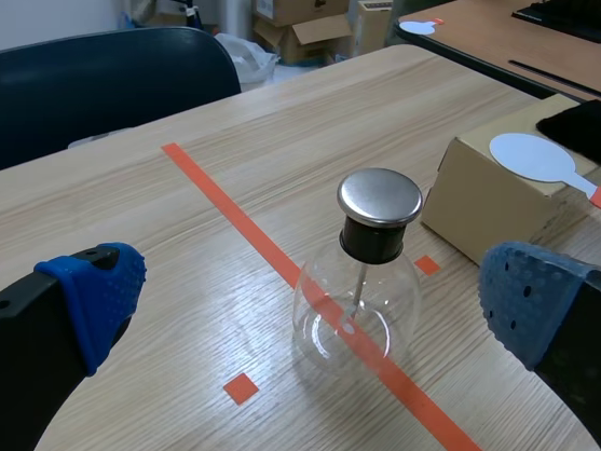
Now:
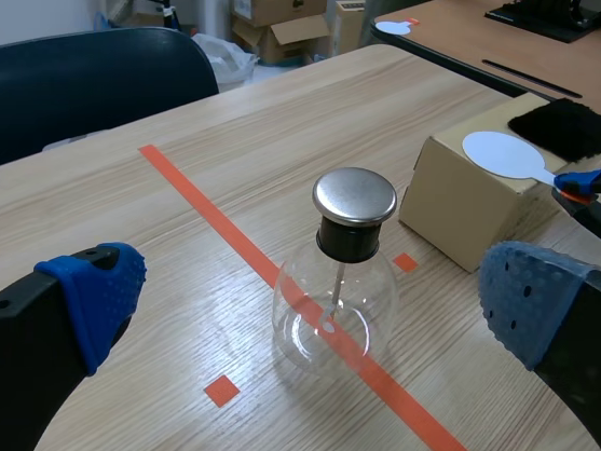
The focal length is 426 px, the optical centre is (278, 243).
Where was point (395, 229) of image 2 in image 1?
[417, 231]
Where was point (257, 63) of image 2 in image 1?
[278, 62]
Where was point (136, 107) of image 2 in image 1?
[159, 105]
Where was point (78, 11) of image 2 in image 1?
[103, 11]
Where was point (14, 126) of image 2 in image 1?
[41, 124]
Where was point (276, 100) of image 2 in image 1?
[298, 100]
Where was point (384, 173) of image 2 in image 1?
[409, 173]
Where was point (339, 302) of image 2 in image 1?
[360, 303]
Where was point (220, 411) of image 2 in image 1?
[239, 409]
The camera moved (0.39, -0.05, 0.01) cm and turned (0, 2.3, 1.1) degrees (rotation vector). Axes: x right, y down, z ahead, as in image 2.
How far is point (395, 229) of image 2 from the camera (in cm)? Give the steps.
Same point in image 1: (417, 231)
Lens distortion: small
With the camera's turn undone = (417, 231) rotated by (0, -2.3, -1.1) degrees = (398, 229)
Parallax in x = 398 - 395 = 3 px, too small to triangulate
Depth by eye ~ 44.9 cm
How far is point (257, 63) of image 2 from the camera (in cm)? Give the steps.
Same point in image 1: (278, 62)
Lens distortion: small
With the camera's turn undone = (278, 62) rotated by (0, -2.3, -1.1) degrees = (257, 62)
Parallax in y = 62 - 63 = -1 px, too small to triangulate
Depth by eye ~ 221.1 cm
